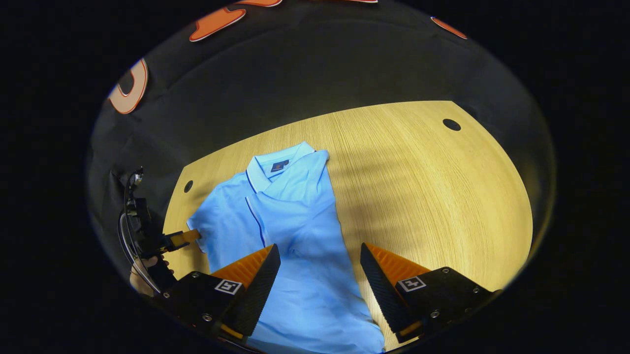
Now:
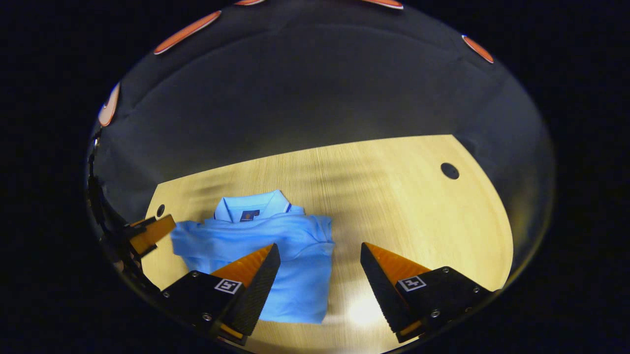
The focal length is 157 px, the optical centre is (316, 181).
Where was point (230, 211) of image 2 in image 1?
[261, 166]
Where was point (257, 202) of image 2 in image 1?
[285, 154]
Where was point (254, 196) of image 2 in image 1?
[282, 150]
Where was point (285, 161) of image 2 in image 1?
[307, 125]
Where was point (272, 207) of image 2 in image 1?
[300, 155]
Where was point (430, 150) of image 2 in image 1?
[431, 110]
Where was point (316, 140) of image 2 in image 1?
[332, 106]
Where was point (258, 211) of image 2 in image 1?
[287, 161]
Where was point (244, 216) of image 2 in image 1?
[274, 167]
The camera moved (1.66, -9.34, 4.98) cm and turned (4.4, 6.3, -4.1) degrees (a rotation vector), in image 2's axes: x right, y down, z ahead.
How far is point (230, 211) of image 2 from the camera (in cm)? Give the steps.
In image 1: (261, 166)
Lens distortion: too large to triangulate
Depth by eye ~ 29.7 cm
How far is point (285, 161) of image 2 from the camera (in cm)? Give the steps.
In image 1: (307, 125)
Lens distortion: too large to triangulate
Depth by eye ~ 37.9 cm
